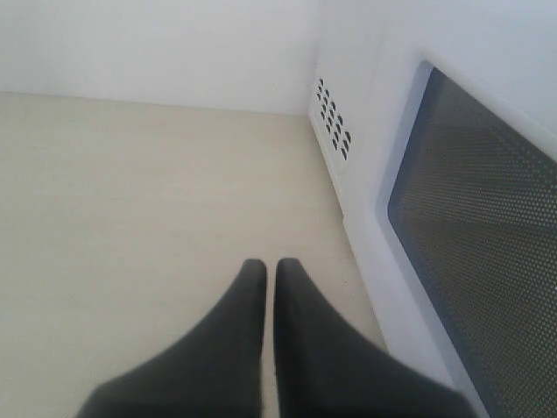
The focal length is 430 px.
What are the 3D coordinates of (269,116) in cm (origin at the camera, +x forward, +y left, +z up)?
(65.6, 1.4, 14.1)

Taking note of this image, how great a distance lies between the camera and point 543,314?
0.19 meters

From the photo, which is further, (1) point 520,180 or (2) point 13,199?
(2) point 13,199

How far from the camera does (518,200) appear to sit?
20.5cm

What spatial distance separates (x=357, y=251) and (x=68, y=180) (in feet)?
1.02

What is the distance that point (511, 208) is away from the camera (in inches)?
8.26

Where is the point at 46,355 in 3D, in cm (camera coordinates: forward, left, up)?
(29.7, 15.6, -9.8)

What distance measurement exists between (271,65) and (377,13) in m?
0.26

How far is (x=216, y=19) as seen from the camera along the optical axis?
56.7cm

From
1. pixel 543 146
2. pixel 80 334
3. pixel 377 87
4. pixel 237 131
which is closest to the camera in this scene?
pixel 543 146

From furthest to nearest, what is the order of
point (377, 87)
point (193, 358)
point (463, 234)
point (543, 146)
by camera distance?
point (377, 87), point (463, 234), point (543, 146), point (193, 358)

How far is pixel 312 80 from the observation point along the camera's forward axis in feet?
2.07

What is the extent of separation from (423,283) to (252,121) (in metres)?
0.41

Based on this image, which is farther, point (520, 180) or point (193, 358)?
point (520, 180)

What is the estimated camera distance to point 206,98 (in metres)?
0.64

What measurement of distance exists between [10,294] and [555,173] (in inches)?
14.23

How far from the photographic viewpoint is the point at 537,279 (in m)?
0.20

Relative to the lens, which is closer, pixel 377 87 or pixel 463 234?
pixel 463 234

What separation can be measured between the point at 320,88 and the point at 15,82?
422mm

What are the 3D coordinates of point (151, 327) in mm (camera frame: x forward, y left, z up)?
(324, 94, -87)

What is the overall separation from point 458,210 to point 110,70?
1.707 ft

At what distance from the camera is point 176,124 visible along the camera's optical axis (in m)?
0.60

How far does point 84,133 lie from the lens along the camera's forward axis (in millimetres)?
546
